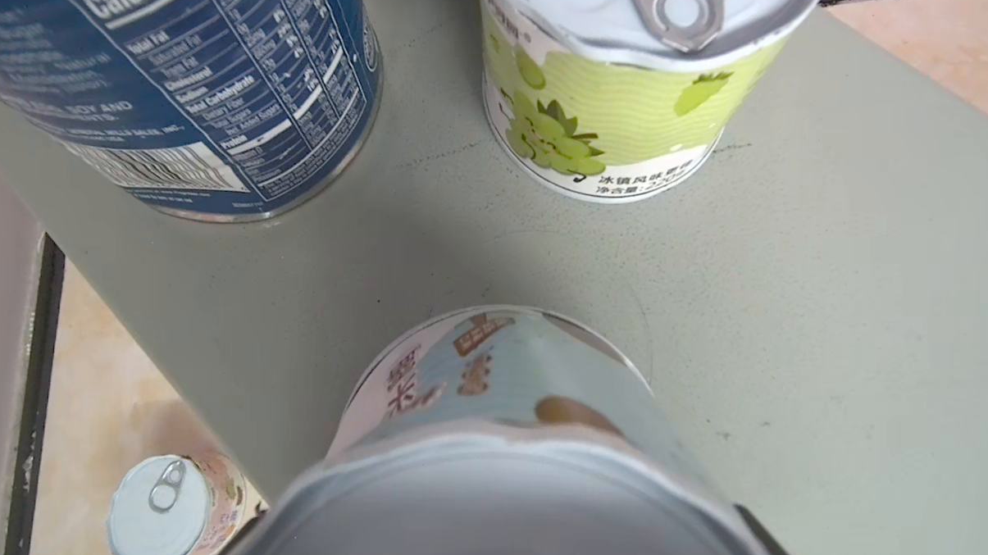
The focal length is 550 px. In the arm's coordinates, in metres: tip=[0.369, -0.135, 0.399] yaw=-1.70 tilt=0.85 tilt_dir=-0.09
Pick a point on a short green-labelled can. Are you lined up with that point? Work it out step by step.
Short green-labelled can: pixel (631, 20)
Going straight down, the gripper lands at: (493, 528)
Offset right in the image ≈ 0.029 m
Offset up in the image ≈ 0.087 m
Image right, in the arm's axes = (cos(yaw), sin(yaw)) = (cos(-1.70), sin(-1.70)) = (-0.129, -0.992)
Image up, in the arm's axes = (-sin(yaw), cos(yaw)) = (0.992, -0.129)
Move = offset right × image right + offset up × image up = 0.029 × (-0.129, -0.992) + 0.087 × (0.992, -0.129) = (0.083, -0.040) m
Target = tip + move = (0.369, -0.135) + (0.083, -0.040) = (0.452, -0.175) m
Distance to move = √(0.083² + (-0.040)²) = 0.092 m
Lined up (within 0.02 m)? 0.092 ≥ 0.02, so no
